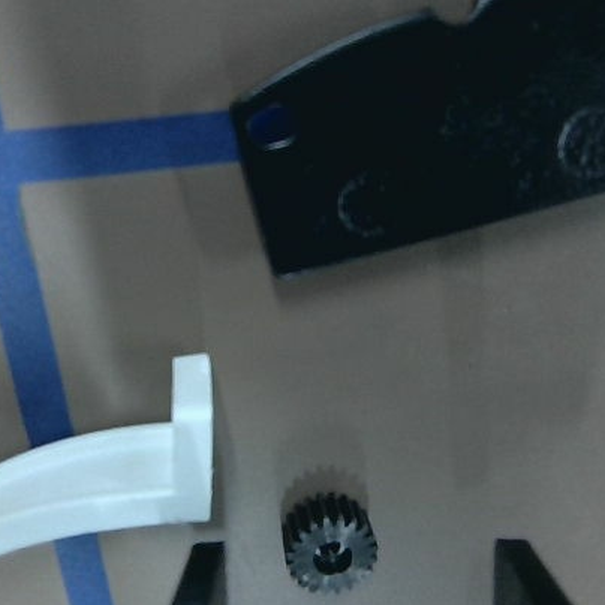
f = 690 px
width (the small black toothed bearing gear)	0.021 m
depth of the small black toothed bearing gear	0.158 m
